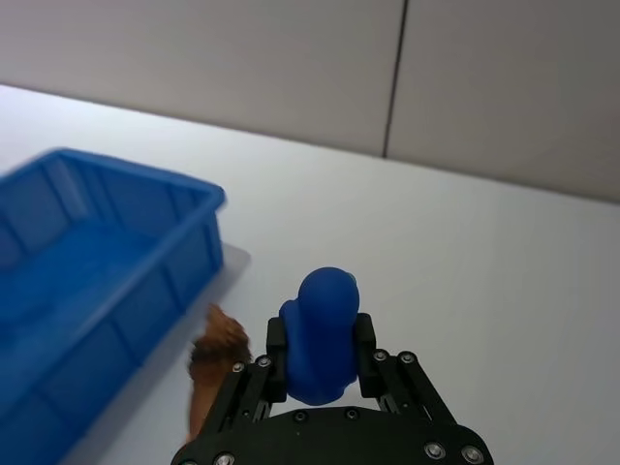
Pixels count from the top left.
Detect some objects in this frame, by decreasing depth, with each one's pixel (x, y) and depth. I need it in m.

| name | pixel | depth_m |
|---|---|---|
| blue plastic bin | [101, 257] | 0.330 |
| brown toy animal | [224, 343] | 0.192 |

